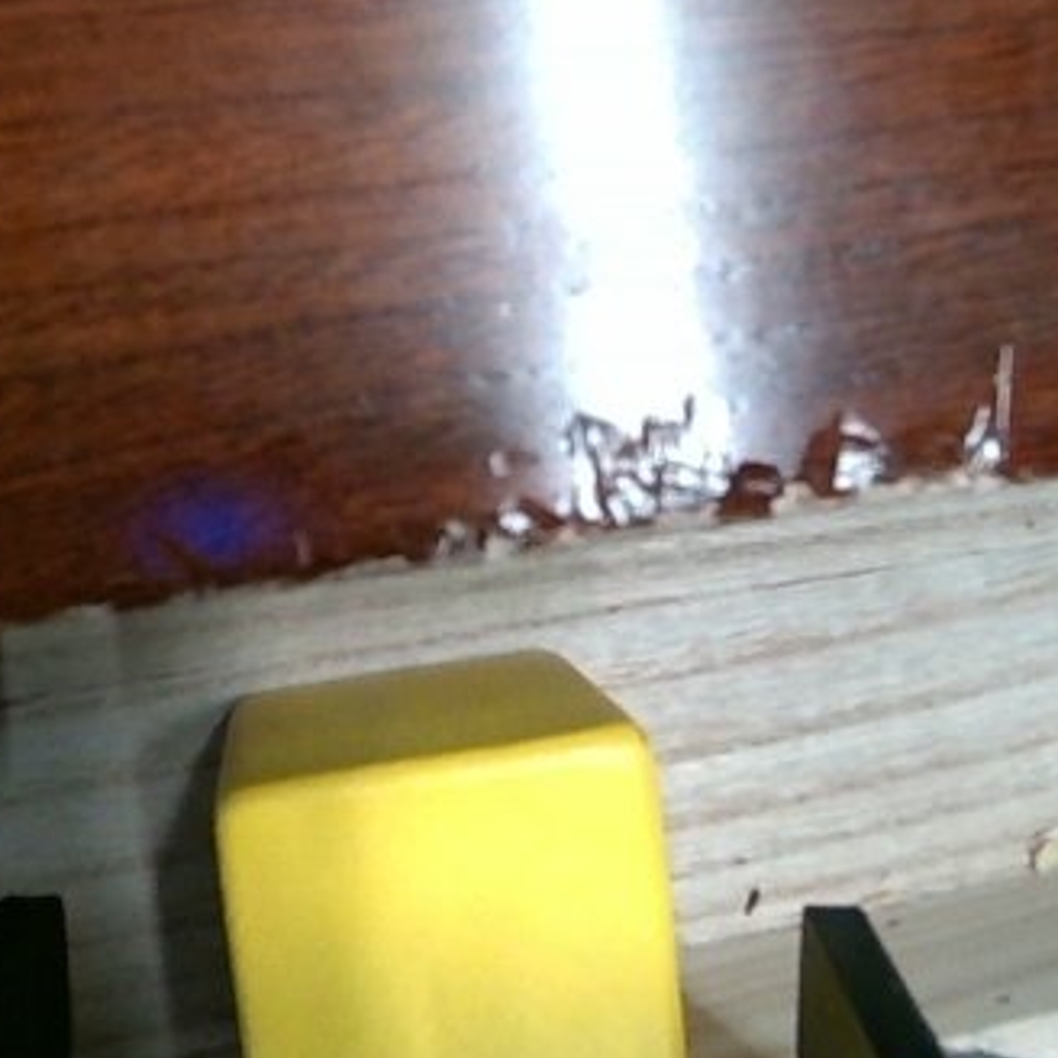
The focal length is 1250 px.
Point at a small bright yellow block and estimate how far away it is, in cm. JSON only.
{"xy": [443, 866], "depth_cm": 14.1}
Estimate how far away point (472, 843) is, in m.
0.142
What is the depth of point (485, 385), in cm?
10.0
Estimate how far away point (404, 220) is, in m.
0.099
